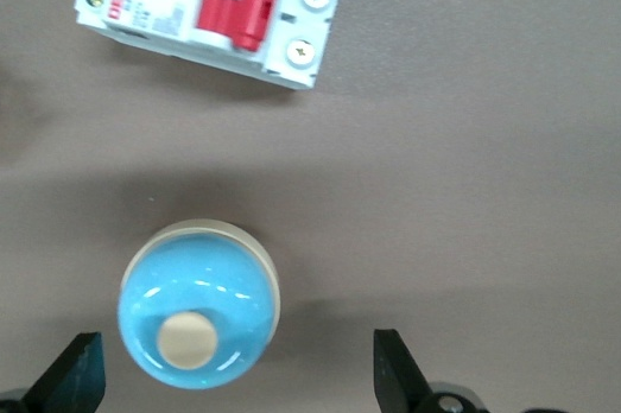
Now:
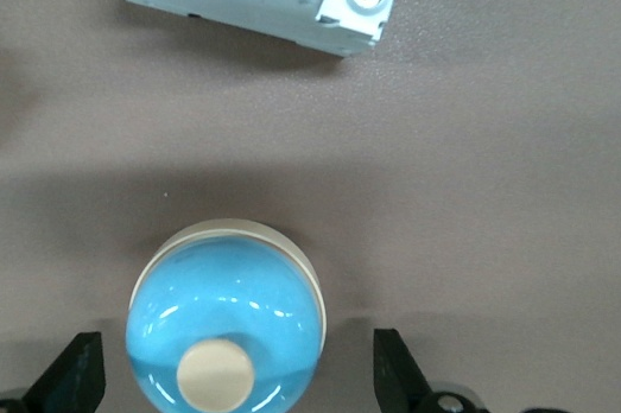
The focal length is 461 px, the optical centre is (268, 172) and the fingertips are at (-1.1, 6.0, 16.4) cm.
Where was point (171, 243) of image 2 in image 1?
[156, 238]
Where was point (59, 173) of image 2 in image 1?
[65, 181]
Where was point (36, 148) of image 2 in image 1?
[45, 160]
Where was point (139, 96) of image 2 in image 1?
[130, 119]
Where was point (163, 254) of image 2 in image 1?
[149, 247]
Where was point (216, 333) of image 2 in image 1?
[189, 308]
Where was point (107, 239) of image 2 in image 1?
[104, 234]
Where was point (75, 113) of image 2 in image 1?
[78, 132]
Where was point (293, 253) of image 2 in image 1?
[254, 247]
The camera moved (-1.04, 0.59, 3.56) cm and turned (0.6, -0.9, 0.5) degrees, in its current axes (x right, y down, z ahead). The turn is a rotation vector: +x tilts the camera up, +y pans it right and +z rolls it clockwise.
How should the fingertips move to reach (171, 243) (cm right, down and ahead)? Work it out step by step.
Match in image 1: (156, 238)
Lens distortion: small
Without the rotation = (156, 238) rotated by (-0.6, 0.9, -0.5) degrees = (164, 244)
Parallax in x = 164 - 171 = -7 px, too small to triangulate
Depth: about 14.6 cm
Right of the camera = (x - centre x) * depth / focal length = (171 - 268) * 14.6 / 461 = -3.1 cm
Down from the camera = (y - centre y) * depth / focal length = (243 - 172) * 14.6 / 461 = 2.2 cm
Offset = (right, down, depth) - fingertips = (-3.1, 2.2, 14.6) - (-1.1, 6.0, 16.4) = (-2.0, -3.8, -1.8) cm
Is that point where the fingertips would close? no
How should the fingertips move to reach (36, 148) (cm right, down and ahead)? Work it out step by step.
Match in image 1: (45, 160)
Lens distortion: small
Without the rotation = (45, 160) rotated by (-0.6, 0.9, -0.5) degrees = (54, 167)
Parallax in y = 167 - 148 = 19 px
Pixels from centre = 167 - 172 = -5 px
Depth = (focal length * move down - pixels from centre * move ahead) / parallax = (461 * 0.59 - (-5) * 3.56) / 19 = (271.99 - (-17.8)) / 19 = 289.79 / 19 = 15.3 cm
Right of the camera = (x - centre x) * depth / focal length = (36 - 268) * 15.3 / 461 = -7.7 cm
Down from the camera = (y - centre y) * depth / focal length = (148 - 172) * 15.3 / 461 = -0.8 cm
Offset = (right, down, depth) - fingertips = (-7.7, -0.8, 15.3) - (-1.1, 6.0, 16.4) = (-6.6, -6.8, -1.1) cm
Is that point where the fingertips would close? no
